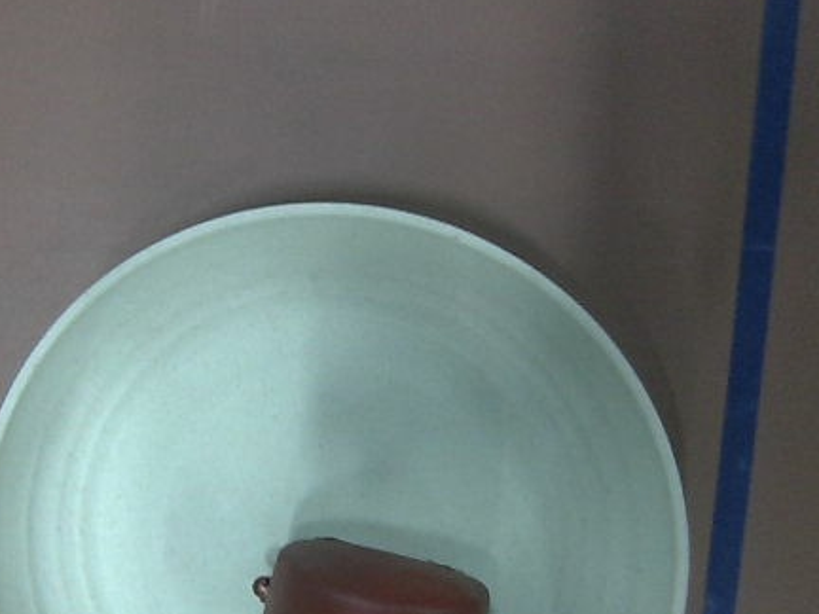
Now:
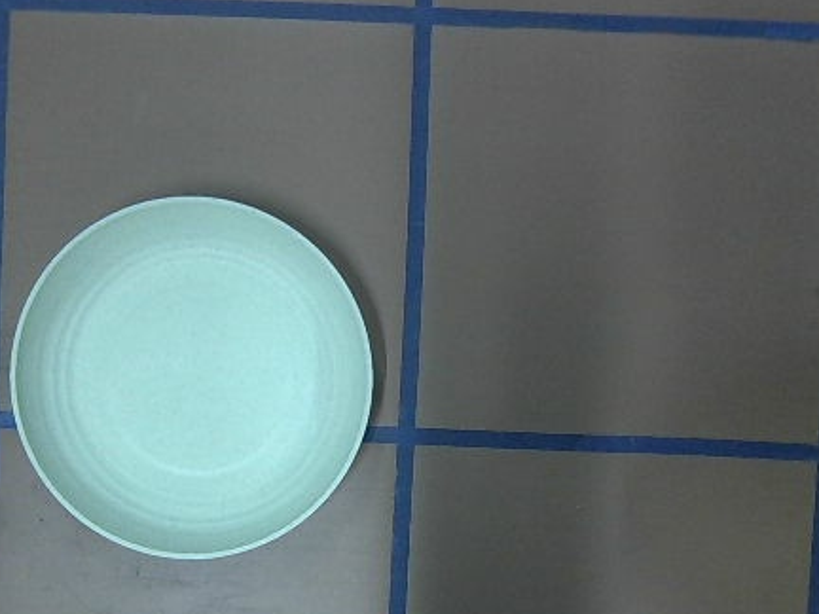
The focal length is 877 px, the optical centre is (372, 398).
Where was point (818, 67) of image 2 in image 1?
out of view
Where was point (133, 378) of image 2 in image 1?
[207, 539]
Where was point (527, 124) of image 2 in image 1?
out of view
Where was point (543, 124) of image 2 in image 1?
out of view
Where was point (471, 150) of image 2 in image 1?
out of view
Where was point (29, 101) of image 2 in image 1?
out of view
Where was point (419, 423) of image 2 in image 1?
out of view
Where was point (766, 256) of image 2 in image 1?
out of view
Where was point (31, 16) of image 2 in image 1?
out of view
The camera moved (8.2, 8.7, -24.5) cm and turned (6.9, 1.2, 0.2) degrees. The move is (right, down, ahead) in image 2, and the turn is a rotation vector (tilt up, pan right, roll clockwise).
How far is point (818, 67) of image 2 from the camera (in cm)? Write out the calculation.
In image 1: out of view, so can't triangulate
Depth ≈ 50.1 cm
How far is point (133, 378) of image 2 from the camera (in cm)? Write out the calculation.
In image 1: (207, 539)
Lens distortion: small
Without the rotation = (207, 539) rotated by (-6.9, -1.2, -0.2) degrees = (184, 652)
Shift in y = 652 − 378 = 274 px
Pixels from centre = 652 − 398 = 254 px
Depth = (focal length × move down − pixels from centre × move ahead) / shift = (877 × 8.7 − 254 × (-24.5)) / 274 = (7629.9 − (-6223)) / 274 = 13852.9 / 274 = 50.6 cm
